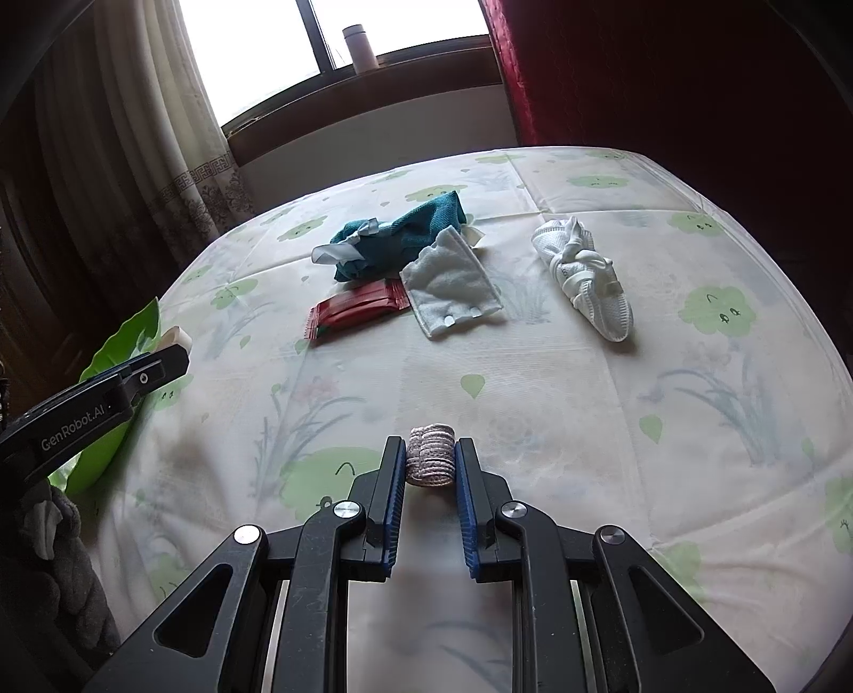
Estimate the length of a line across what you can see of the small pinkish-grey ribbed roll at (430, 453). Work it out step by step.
Real size ≈ 2.4 cm
Opposite edges: (429, 487), (431, 424)
Size in the image = √((431 - 429)² + (487 - 424)²) = 63 px
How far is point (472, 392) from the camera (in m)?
0.149
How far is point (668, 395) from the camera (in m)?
0.119
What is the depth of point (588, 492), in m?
0.105
